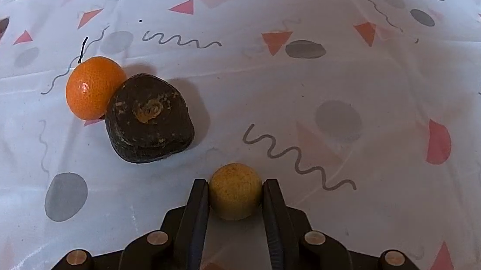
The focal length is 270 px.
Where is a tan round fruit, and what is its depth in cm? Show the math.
Pixel: (234, 183)
Edge pixels: (235, 163), (235, 220)
Span in pixels = 220 − 163 = 57 px
Actual span ≈ 2.6 cm
Depth = focal length × actual span / span in pixels = 270 × 2.6 / 57 = 12.3 cm
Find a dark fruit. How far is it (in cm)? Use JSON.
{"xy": [149, 126], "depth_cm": 13.0}
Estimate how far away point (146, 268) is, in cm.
6.3
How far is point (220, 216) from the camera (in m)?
0.12
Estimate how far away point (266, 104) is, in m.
0.16
